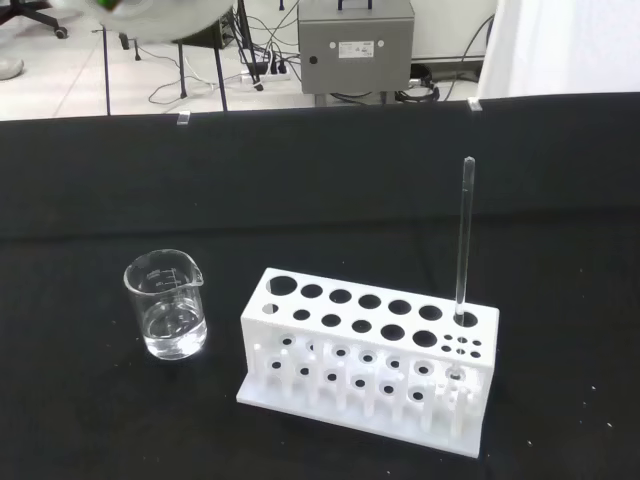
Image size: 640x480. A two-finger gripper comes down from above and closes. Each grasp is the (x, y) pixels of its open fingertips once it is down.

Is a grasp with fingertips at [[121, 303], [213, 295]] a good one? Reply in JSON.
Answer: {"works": true}

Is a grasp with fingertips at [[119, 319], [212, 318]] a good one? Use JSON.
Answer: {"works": false, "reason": "slips"}

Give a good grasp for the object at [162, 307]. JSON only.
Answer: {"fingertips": [[120, 303], [211, 279]]}

